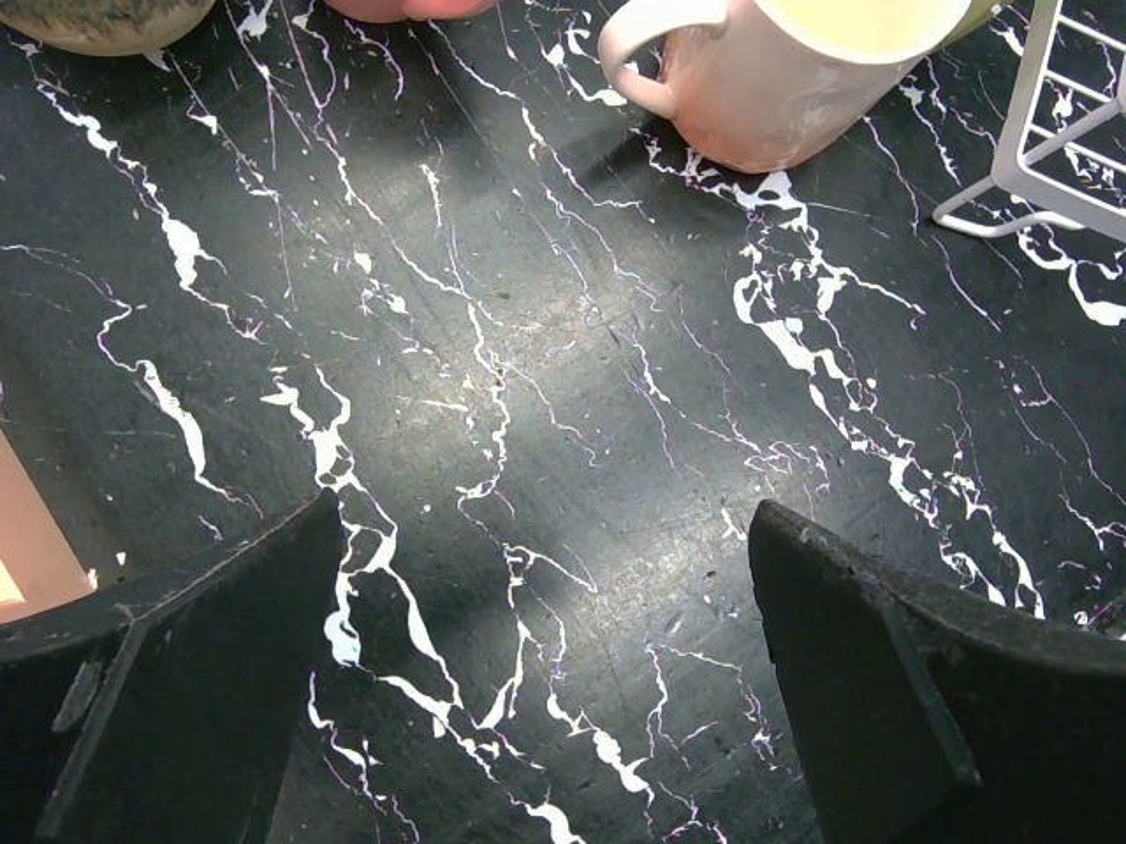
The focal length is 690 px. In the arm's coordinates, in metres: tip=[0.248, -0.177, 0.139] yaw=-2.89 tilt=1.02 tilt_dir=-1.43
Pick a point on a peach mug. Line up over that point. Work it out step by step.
Peach mug: pixel (767, 80)
Spot straight below the gripper: (491, 517)
Error right in the image: about 0.087 m
Error up in the image: about 0.149 m
Image right, in the arm's axes = (cos(yaw), sin(yaw)) = (cos(-2.89), sin(-2.89)) = (-0.969, -0.249)
Image up, in the arm's axes = (-sin(yaw), cos(yaw)) = (0.249, -0.969)
Move = error right * image right + error up * image up = 0.087 * (-0.969, -0.249) + 0.149 * (0.249, -0.969) = (-0.047, -0.166) m
Goal = tip + move = (0.248, -0.177) + (-0.047, -0.166) = (0.201, -0.343) m
Length of the move = sqrt((-0.047)^2 + (-0.166)^2) = 0.173 m
Lined up already (within 0.02 m)? 0.173 >= 0.02, so no
